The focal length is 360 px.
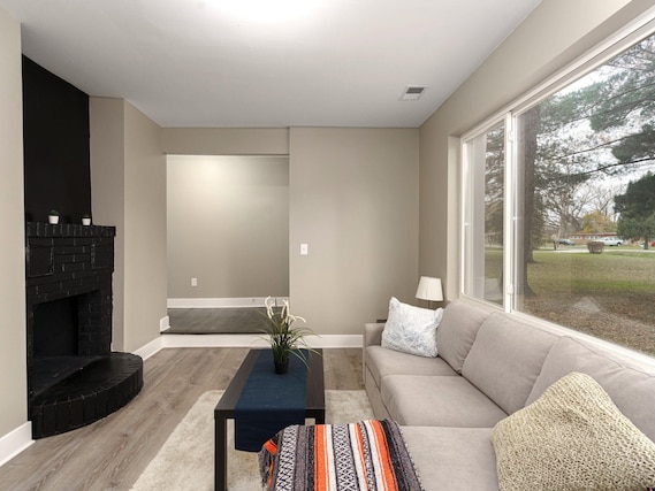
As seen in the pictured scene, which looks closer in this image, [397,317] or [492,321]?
[492,321]

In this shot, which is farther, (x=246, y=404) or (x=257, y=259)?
(x=257, y=259)

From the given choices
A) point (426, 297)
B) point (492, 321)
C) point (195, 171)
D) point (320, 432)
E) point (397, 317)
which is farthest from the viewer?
point (195, 171)

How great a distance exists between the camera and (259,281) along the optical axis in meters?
6.14

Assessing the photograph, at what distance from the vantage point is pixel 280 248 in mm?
6164

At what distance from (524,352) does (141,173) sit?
152 inches

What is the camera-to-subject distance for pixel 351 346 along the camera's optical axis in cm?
438

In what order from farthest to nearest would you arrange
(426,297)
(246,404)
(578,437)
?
1. (426,297)
2. (246,404)
3. (578,437)

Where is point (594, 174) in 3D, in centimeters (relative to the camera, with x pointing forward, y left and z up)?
(188, -139, 37)

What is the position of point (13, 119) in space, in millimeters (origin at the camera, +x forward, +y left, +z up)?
(2152, 1929, 777)

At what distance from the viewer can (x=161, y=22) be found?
2.20 m

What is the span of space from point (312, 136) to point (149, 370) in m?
3.15

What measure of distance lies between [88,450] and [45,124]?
248 cm

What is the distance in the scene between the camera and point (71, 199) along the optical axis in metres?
3.17

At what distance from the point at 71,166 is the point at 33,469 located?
2401mm

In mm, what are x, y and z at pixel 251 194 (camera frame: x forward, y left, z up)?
(6125, 1317, 875)

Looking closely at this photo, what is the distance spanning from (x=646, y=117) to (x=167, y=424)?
324cm

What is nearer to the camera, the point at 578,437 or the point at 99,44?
the point at 578,437

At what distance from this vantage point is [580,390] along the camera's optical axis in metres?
1.25

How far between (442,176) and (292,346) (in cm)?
231

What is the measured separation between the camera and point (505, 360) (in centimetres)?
191

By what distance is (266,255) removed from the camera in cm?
614

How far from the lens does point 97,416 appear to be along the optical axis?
2512mm
